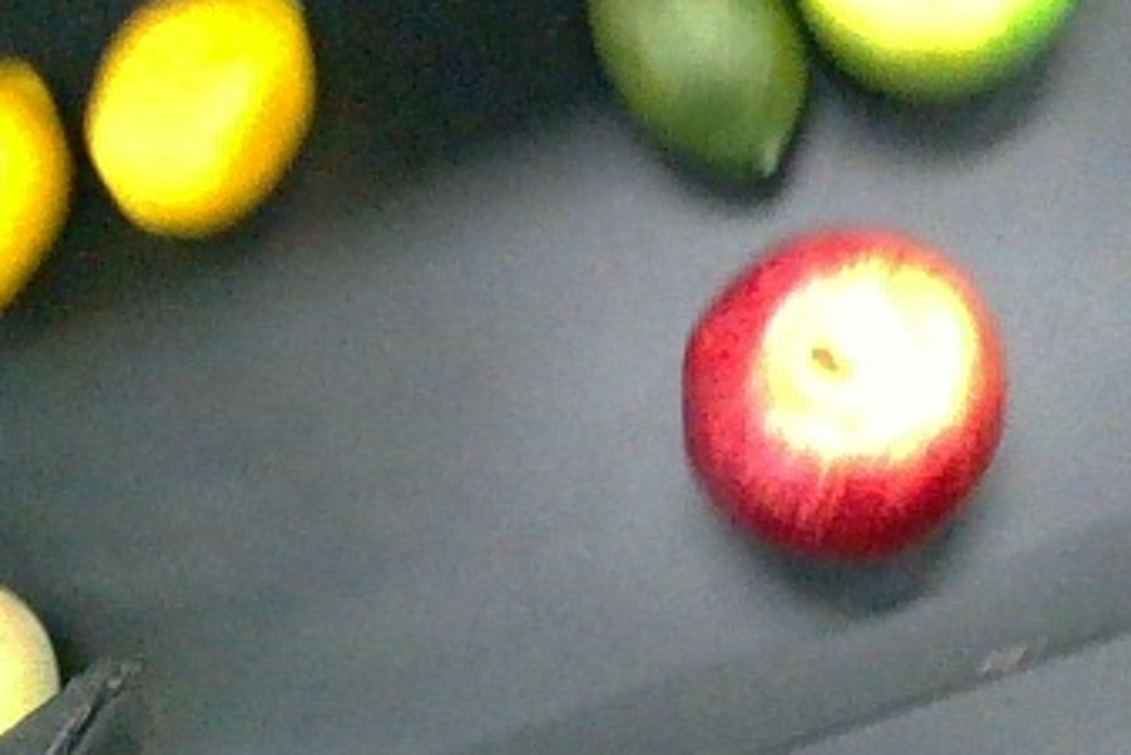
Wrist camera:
1. If something is placed just right of the glossy red apple in the picture, is it on the side of the glossy red apple that faces the lemon?
No.
2. Which way does the lemon slide in the picture if it's pulled toward the glossy red apple, left or right?
Right.
